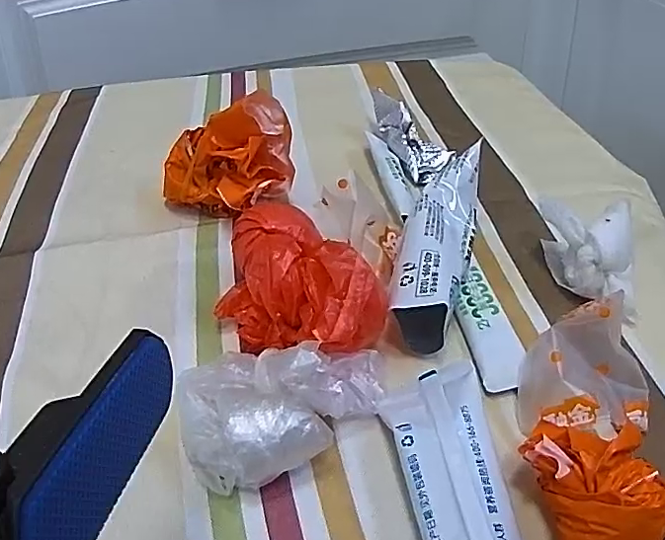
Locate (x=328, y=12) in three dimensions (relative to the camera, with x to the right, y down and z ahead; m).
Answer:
(-0.011, -0.321, 0.720)

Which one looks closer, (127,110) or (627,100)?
(127,110)

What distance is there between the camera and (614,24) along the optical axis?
2.235 feet

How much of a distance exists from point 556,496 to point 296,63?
674 millimetres

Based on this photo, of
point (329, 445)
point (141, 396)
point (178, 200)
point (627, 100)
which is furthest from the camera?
point (627, 100)

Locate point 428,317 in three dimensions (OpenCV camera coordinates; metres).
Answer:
(0.038, 0.019, 0.244)

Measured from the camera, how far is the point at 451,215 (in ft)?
0.97

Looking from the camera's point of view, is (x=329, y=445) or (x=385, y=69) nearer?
(x=329, y=445)

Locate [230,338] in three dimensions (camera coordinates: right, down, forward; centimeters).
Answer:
(-4.7, 3.2, 27.7)

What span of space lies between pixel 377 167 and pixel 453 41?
0.53 meters

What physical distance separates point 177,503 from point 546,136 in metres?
0.33

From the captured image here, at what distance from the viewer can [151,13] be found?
2.154 ft

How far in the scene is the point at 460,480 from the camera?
0.19 m

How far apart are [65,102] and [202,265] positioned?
10.26 inches

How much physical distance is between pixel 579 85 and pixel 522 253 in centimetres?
59.8

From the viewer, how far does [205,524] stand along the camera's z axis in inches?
8.23

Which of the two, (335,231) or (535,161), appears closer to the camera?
(335,231)

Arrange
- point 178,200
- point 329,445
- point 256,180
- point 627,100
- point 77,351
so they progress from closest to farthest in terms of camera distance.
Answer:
point 329,445
point 77,351
point 256,180
point 178,200
point 627,100

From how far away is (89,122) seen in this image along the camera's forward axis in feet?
1.44

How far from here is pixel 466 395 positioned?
0.23 m

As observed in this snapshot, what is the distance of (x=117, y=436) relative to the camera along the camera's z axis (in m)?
0.10

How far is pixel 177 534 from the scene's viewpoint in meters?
0.21

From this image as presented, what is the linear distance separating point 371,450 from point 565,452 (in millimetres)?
74
